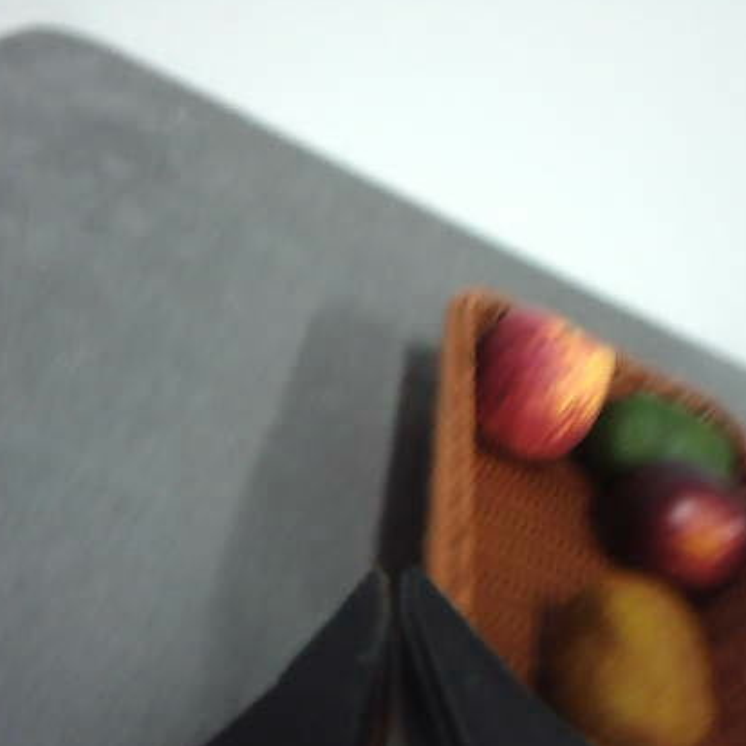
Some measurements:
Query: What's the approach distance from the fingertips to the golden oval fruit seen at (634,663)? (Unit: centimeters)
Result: Approx. 13 centimeters
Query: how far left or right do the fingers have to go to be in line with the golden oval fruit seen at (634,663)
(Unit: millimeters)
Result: 82 millimeters to the right
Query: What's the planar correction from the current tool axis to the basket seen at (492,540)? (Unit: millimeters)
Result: 42 millimeters to the right, then 120 millimeters down
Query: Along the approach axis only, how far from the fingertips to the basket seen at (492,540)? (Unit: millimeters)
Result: Approx. 219 millimeters
